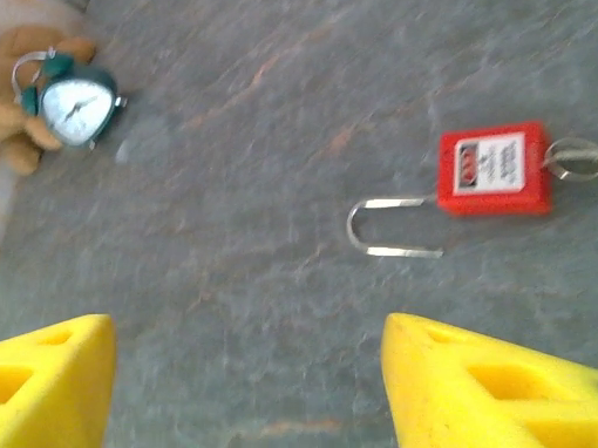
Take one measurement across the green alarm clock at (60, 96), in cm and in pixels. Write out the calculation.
Real size ≈ 7.3 cm
Edges: (44, 119), (84, 65)
Apparent size = √((84 − 44)² + (119 − 65)²) = 67 px
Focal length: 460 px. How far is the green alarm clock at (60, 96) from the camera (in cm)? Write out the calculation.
Depth = focal length × real size ÷ apparent size = 460 × 7.3 ÷ 67 = 50.1 cm
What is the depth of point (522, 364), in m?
0.070
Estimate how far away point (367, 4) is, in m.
0.331
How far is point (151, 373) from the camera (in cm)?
34.6
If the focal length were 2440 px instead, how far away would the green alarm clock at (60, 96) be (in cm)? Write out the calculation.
Depth = focal length × real size ÷ apparent size = 2440 × 7.3 ÷ 67 = 265.9 cm
